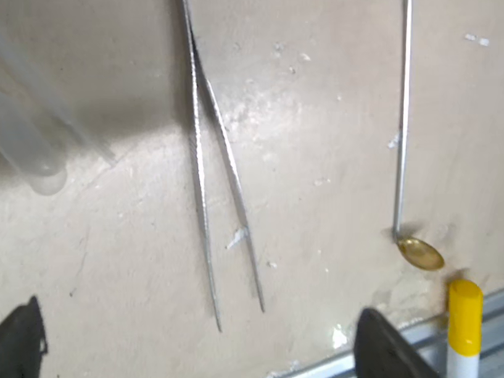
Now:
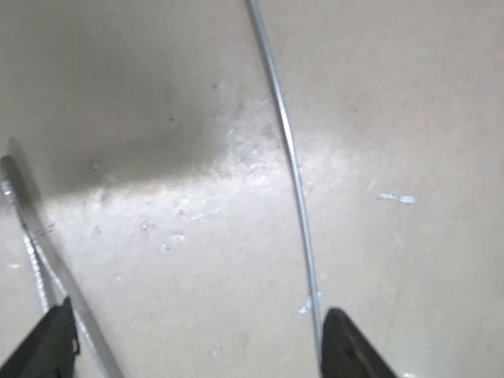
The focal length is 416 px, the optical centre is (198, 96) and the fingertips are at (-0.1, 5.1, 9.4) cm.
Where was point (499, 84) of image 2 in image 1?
out of view
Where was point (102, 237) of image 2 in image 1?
[241, 52]
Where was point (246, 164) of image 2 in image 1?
out of view
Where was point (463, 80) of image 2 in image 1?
out of view
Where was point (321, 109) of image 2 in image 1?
out of view
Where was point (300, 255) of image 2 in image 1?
[398, 88]
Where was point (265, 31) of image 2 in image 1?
out of view
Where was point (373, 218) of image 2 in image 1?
[456, 57]
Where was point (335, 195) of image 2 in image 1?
[433, 32]
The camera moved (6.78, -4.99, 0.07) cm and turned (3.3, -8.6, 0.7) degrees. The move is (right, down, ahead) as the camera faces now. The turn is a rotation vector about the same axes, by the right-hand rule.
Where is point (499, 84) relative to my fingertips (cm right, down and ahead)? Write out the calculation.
Match in image 1: out of view, so can't triangulate
Estimated depth ≈ 15.1 cm
Right of the camera = (x − centre x) × depth / focal length = (499 − 198) × 15.1 / 416 = 10.9 cm
Down from the camera = (y − centre y) × depth / focal length = (84 − 96) × 15.1 / 416 = -0.4 cm
Offset = (right, down, depth) − fingertips = (10.9, -0.4, 15.1) − (-0.1, 5.1, 9.4) = (11.0, -5.5, 5.7) cm
Would the fingertips close on that exact spot? no
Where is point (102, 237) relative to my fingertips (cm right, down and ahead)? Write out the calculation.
Match in image 1: (241, 52)
Lens distortion: small
Without the rotation = (241, 52) rotated by (-3.3, 8.6, -0.7) degrees = (305, 74)
Parallax in x = 305 − 102 = 203 px
Pixels from centre = 305 − 198 = 107 px
Depth = (focal length × move right − pixels from centre × move ahead) / parallax = (416 × 6.78 − 107 × 0.07) / 203 = (2820.48 − 7.49) / 203 = 2812.99 / 203 = 13.9 cm
Right of the camera ≈ -3.2 cm
Down from the camera ≈ 4.4 cm
Offset = (right, down, depth) − fingertips = (-3.2, 4.4, 13.9) − (-0.1, 5.1, 9.4) = (-3.1, -0.7, 4.5) cm
Would the fingertips close on that exact spot? no
